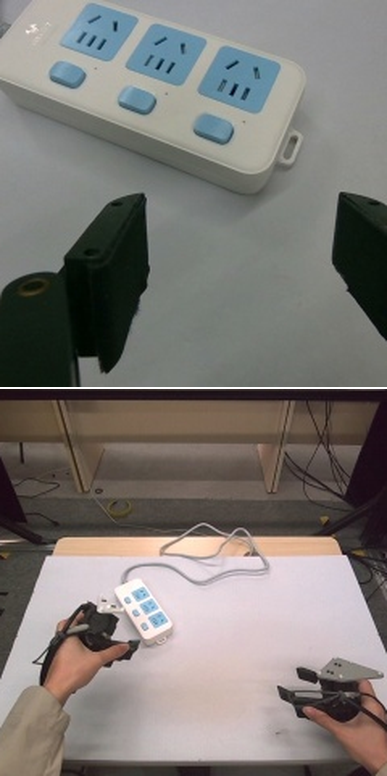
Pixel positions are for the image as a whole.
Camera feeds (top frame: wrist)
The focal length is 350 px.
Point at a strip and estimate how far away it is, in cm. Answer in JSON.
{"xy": [147, 89], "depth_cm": 17.8}
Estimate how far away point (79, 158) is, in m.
0.20
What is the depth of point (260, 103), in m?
0.17
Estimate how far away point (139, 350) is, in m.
0.16
